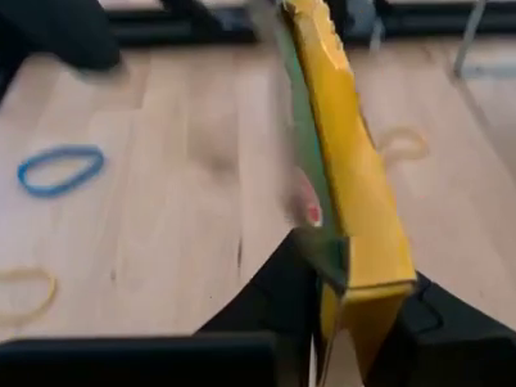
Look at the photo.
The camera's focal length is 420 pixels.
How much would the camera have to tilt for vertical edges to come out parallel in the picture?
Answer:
50°
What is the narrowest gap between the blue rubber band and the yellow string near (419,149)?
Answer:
243 millimeters
